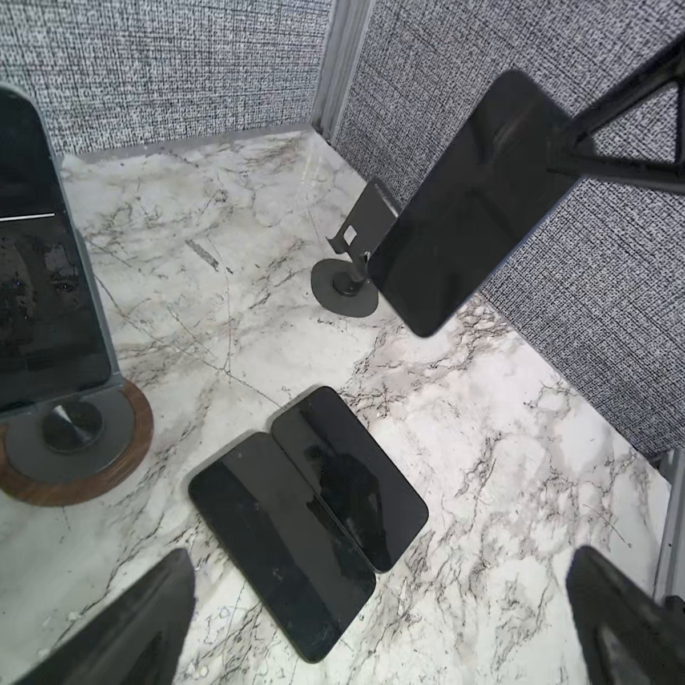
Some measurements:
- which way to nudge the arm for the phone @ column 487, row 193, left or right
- right
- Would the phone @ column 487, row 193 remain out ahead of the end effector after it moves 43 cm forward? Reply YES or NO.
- NO
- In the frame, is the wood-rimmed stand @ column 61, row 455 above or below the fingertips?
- above
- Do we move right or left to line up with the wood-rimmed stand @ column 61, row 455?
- left
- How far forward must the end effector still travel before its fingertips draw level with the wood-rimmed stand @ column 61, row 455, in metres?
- approximately 0.139 m
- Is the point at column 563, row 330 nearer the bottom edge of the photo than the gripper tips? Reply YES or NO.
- NO
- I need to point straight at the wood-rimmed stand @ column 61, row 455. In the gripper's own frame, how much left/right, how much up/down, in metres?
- 0.209 m to the left / 0.083 m down
